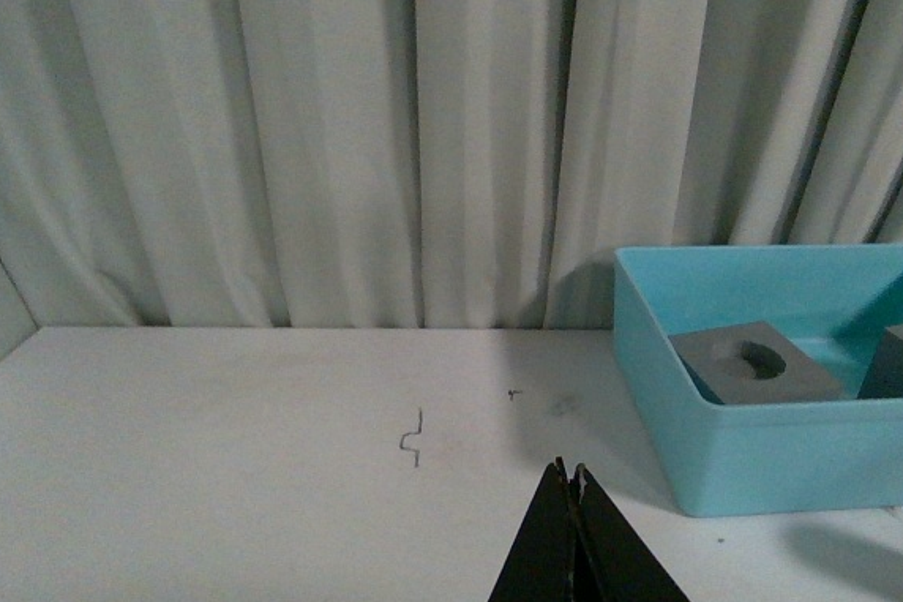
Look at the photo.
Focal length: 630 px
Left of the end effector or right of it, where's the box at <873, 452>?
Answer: right
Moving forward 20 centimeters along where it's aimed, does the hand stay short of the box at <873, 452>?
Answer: yes
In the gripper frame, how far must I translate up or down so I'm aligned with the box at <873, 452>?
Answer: 20.0 centimeters down
